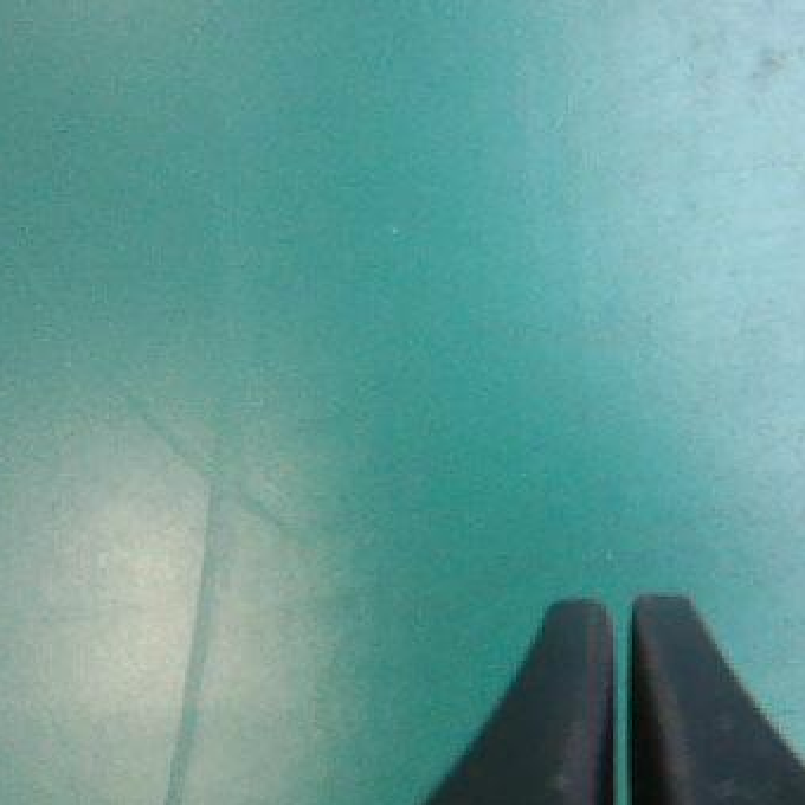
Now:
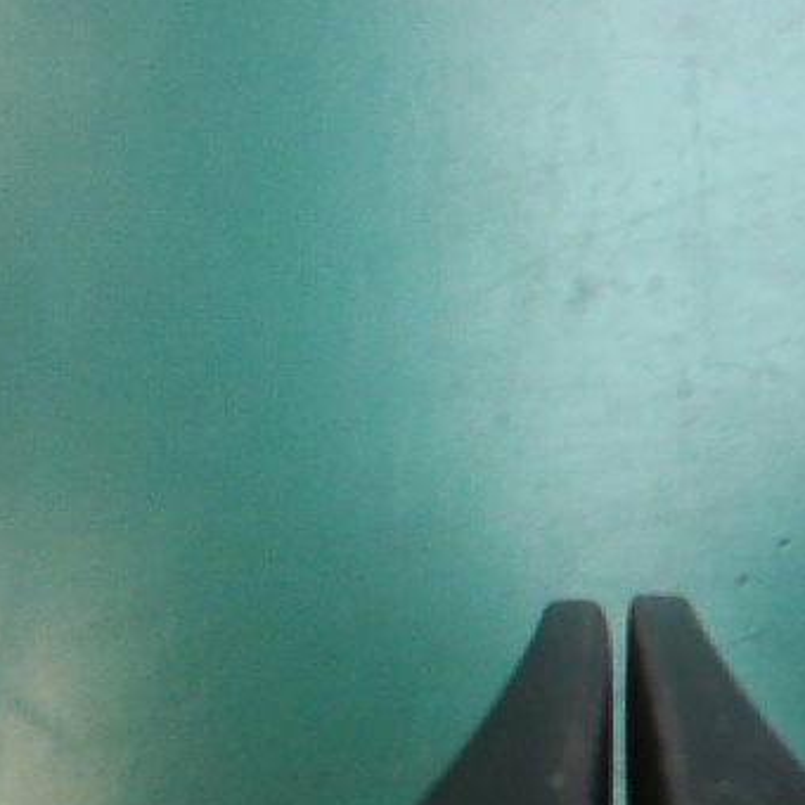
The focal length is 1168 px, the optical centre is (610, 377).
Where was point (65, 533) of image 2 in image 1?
[268, 337]
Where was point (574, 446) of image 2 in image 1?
[764, 229]
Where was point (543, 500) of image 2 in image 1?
[733, 288]
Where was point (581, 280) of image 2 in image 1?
[765, 48]
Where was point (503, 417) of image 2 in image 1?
[687, 203]
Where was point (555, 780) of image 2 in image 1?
on the gripper
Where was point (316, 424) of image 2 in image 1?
[497, 220]
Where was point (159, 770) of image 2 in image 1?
[376, 558]
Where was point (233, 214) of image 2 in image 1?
[399, 4]
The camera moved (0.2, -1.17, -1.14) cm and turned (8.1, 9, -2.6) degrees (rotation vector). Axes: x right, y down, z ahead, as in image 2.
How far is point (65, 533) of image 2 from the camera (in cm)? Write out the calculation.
In image 1: (268, 337)
Lens distortion: small
Corrected for the turn = (268, 337) rotated by (-8.1, -9, 2.6) degrees = (54, 485)
Parallax in y = 485 - 533 = -48 px
Pixels from centre = 485 - 377 = 108 px
Depth = (focal length * move down - pixels from centre * move ahead) / parallax = (1168 * (-1.17) - 108 * (-1.14)) / (-48) = (-1366.56 - (-123.12)) / (-48) = -1243.44 / (-48) = 25.9 cm
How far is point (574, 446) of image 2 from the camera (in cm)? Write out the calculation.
In image 1: (764, 229)
Lens distortion: small
Corrected for the turn = (764, 229) rotated by (-8.1, -9, 2.6) degrees = (582, 399)
Parallax in y = 399 - 446 = -47 px
Pixels from centre = 399 - 377 = 22 px
Depth = (focal length * move down - pixels from centre * move ahead) / parallax = (1168 * (-1.17) - 22 * (-1.14)) / (-47) = (-1366.56 - (-25.08)) / (-47) = -1341.48 / (-47) = 28.5 cm
